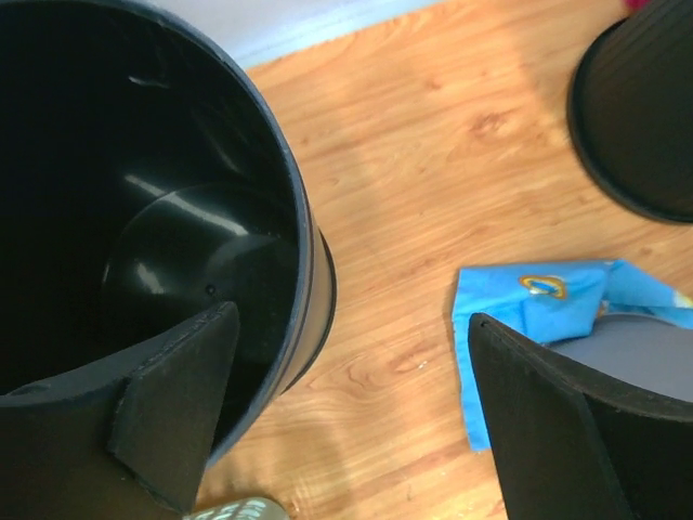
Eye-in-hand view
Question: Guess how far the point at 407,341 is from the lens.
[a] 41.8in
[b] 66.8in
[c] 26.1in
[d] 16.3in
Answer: [d] 16.3in

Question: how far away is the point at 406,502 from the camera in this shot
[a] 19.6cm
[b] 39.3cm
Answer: [b] 39.3cm

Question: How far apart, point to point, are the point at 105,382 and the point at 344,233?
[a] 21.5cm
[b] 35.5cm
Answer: [b] 35.5cm

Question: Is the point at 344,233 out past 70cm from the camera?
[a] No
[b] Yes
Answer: [a] No

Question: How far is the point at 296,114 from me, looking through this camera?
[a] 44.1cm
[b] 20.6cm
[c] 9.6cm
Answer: [a] 44.1cm

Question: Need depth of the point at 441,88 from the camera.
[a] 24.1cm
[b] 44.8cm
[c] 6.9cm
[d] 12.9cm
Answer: [b] 44.8cm

